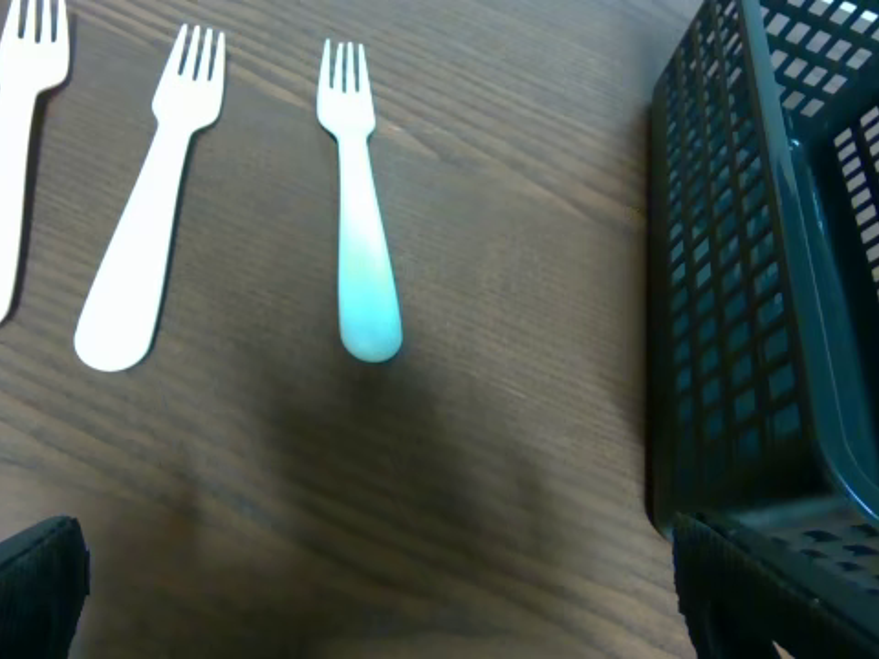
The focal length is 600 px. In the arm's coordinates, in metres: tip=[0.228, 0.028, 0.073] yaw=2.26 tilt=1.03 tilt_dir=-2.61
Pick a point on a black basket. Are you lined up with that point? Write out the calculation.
Black basket: at (757, 456)
Going straight down, the gripper lands at: (309, 607)
Gap right in the picture ≈ 0.108 m
Gap up in the picture ≈ 0.032 m
Picture right, in the arm's axes = (cos(yaw), sin(yaw)) = (cos(2.26), sin(2.26)) = (-0.636, 0.772)
Picture up, in the arm's axes = (-sin(yaw), cos(yaw)) = (-0.772, -0.636)
Move = gap right × picture right + gap up × picture up = 0.108 × (-0.636, 0.772) + 0.032 × (-0.772, -0.636) = (-0.093, 0.063) m
Goal = tip + move = (0.228, 0.028) + (-0.093, 0.063) = (0.135, 0.091) m
Distance to move = √((-0.093)² + 0.063²) = 0.112 m
Lined up (within 0.02 m)? 0.112 ≥ 0.02, so no
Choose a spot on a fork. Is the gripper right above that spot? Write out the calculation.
Fork: at (121, 308)
Going straight down, the gripper lands at: (309, 607)
Gap right in the picture ≈ -0.069 m
Gap up in the picture ≈ 0.087 m
Picture right, in the arm's axes = (cos(yaw), sin(yaw)) = (cos(2.26), sin(2.26)) = (-0.636, 0.772)
Picture up, in the arm's axes = (-sin(yaw), cos(yaw)) = (-0.772, -0.636)
Move = gap right × picture right + gap up × picture up = -0.069 × (-0.636, 0.772) + 0.087 × (-0.772, -0.636) = (-0.023, -0.109) m
Goal = tip + move = (0.228, 0.028) + (-0.023, -0.109) = (0.205, -0.081) m
Distance to move = √((-0.023)² + (-0.109)²) = 0.111 m
Lined up (within 0.02 m)? 0.111 ≥ 0.02, so no
